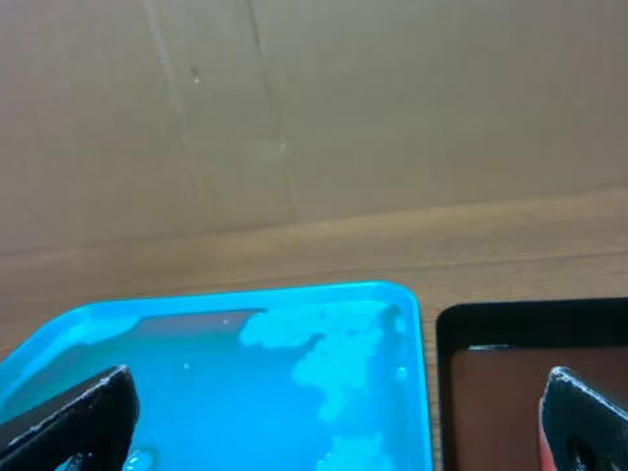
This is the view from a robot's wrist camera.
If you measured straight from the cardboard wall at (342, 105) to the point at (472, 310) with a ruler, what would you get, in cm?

Just about 34.9 centimetres.

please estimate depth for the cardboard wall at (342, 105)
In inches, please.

I'd say 22.5 inches.

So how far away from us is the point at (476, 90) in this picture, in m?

I'd say 0.533 metres.

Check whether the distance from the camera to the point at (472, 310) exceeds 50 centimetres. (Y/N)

N

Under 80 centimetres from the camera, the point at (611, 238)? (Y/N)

Y

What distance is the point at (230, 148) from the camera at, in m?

Somewhere near 0.627 metres.

